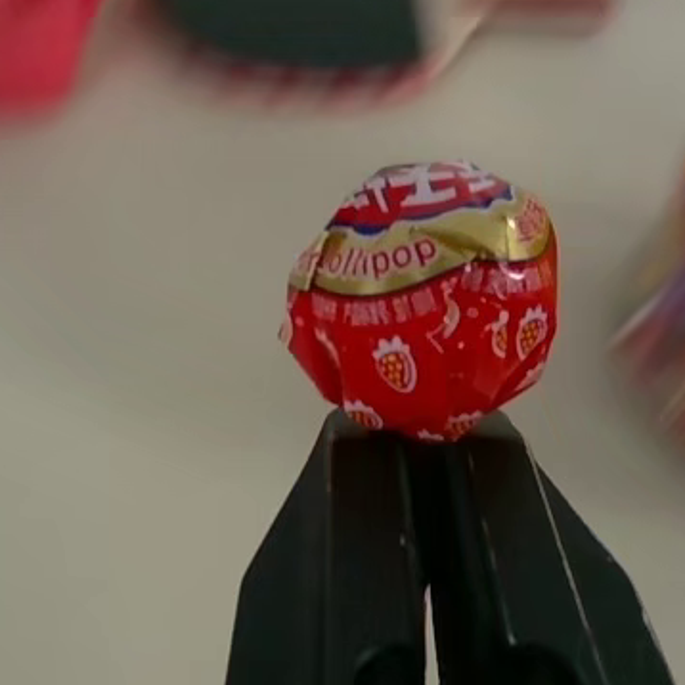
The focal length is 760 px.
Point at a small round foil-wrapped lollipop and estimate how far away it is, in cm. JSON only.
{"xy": [419, 326], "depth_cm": 7.4}
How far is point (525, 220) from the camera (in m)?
0.079
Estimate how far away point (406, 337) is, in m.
0.075
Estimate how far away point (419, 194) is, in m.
0.081
